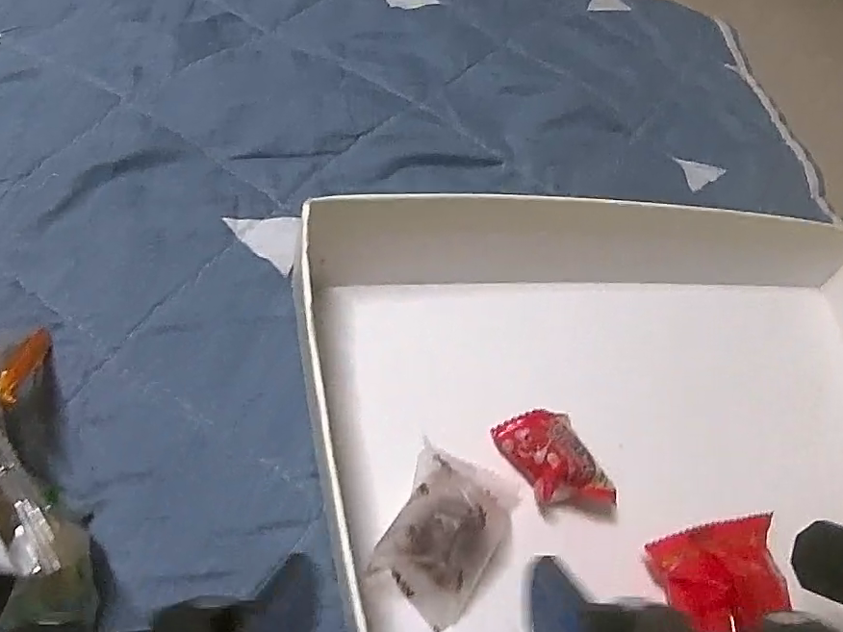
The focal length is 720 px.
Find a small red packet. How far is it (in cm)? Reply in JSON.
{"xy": [552, 461], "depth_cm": 26.5}
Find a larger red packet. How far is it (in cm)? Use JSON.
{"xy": [719, 569], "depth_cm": 25.1}
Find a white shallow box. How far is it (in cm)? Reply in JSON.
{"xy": [618, 218], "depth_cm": 30.7}
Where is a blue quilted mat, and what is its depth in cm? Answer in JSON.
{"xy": [89, 108], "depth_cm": 31.3}
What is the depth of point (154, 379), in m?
0.26
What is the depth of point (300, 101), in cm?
34.7
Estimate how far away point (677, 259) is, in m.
0.34
